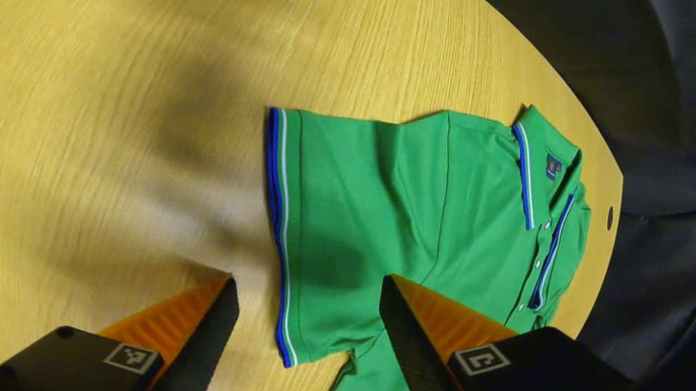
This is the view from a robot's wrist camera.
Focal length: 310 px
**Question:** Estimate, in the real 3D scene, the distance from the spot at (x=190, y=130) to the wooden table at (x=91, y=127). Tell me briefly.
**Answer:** approx 5.1 centimetres

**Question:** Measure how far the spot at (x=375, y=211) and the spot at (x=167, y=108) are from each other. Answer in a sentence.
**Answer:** I'd say 12.7 centimetres.

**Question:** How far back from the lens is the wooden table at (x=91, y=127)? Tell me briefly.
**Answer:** Looks like 10.1 centimetres.

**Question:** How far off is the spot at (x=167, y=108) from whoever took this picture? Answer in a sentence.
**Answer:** The camera is 12.0 centimetres from the spot at (x=167, y=108).

